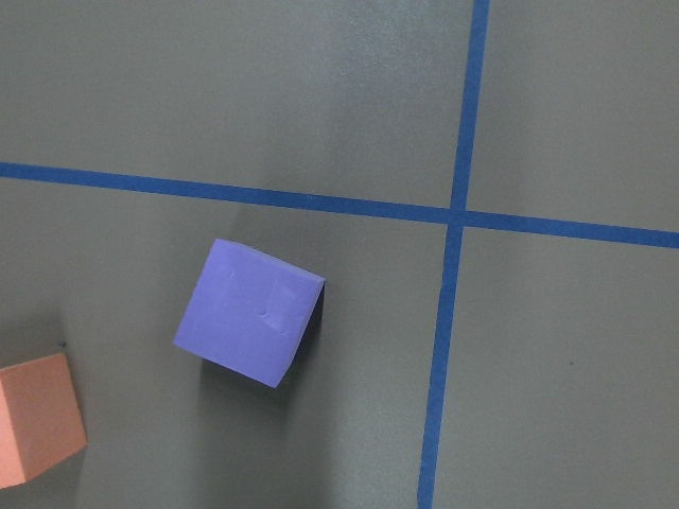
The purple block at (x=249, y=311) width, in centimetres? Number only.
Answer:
6.3
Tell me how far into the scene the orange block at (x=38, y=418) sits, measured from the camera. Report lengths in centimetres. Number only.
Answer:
28.6
